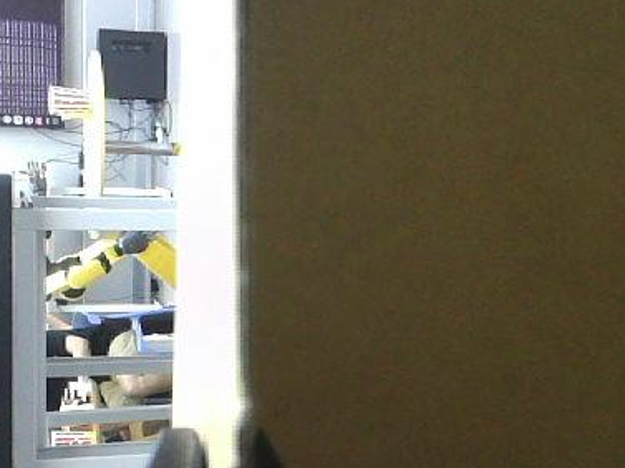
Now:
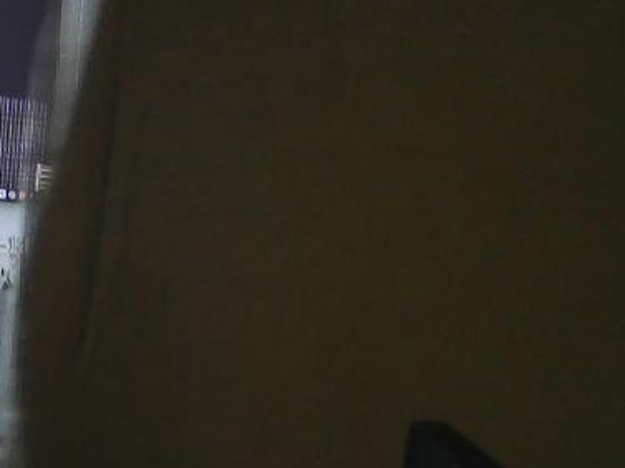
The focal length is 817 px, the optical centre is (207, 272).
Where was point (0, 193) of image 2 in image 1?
[17, 119]
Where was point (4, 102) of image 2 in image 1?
[12, 25]
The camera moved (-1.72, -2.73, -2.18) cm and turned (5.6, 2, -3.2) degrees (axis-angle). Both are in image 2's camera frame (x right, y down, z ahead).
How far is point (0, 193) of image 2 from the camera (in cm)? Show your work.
Match in image 1: (17, 119)
Lens distortion: small
Without the rotation = (17, 119) rotated by (-5.6, -2, 3.2) degrees = (-4, 188)
Parallax in y = 188 - 193 = -5 px, too small to triangulate
Depth by eye ≈ 481.8 cm
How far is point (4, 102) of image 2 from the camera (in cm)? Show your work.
Match in image 1: (12, 25)
Lens distortion: small
Without the rotation = (12, 25) rotated by (-5.6, -2, 3.2) degrees = (-1, 97)
Parallax in x = -1 - 4 = -5 px, too small to triangulate
Depth by eye ≈ 483.6 cm
